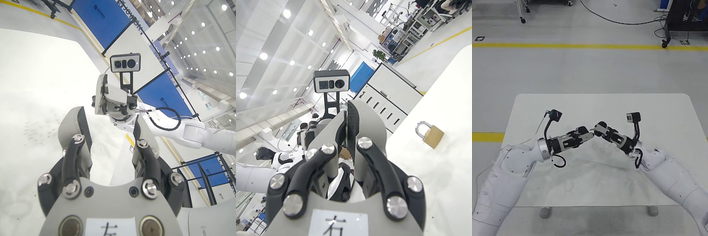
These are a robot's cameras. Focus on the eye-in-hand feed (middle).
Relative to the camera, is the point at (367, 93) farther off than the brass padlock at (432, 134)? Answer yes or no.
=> Yes
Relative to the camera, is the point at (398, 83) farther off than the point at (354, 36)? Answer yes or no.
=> No
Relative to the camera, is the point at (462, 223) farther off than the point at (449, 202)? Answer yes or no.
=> No
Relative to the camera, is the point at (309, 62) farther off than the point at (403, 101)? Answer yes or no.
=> Yes
